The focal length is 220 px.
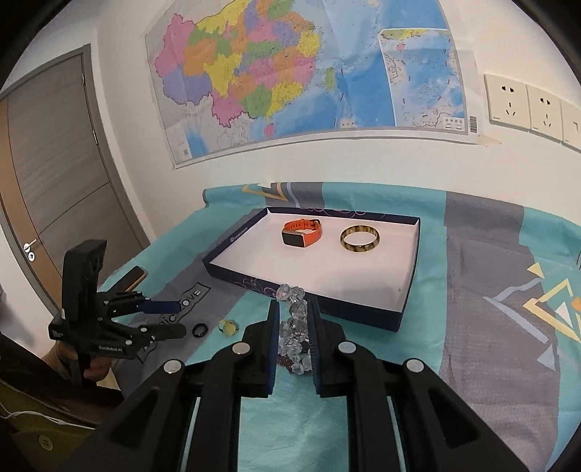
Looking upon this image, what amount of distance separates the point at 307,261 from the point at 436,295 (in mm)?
186

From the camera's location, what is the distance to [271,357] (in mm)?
77

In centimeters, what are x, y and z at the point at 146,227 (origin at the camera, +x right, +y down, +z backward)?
(-101.7, -16.2, -131.0)

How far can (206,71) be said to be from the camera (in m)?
0.420

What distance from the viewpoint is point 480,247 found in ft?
0.796

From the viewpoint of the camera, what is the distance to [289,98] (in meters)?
0.383

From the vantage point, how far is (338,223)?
37.6 centimetres

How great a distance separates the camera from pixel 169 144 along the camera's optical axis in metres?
0.688

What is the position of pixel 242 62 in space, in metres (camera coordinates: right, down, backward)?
(-0.115, -0.434, -0.366)

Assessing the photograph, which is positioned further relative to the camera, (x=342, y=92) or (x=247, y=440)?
(x=342, y=92)

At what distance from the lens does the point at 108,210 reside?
105.0 cm

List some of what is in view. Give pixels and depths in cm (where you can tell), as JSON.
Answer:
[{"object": "tray", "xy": [396, 321], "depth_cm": 18.8}, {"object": "phone", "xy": [134, 278], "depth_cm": 39.4}, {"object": "watch", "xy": [302, 232]}, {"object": "clear crystal bead bracelet", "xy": [294, 327]}]

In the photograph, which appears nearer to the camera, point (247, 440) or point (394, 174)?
point (247, 440)

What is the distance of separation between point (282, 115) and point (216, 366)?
0.482 metres

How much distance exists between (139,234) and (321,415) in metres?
1.584

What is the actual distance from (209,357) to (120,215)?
142.1 cm

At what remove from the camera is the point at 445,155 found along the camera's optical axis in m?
0.293

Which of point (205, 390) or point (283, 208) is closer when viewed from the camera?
point (205, 390)
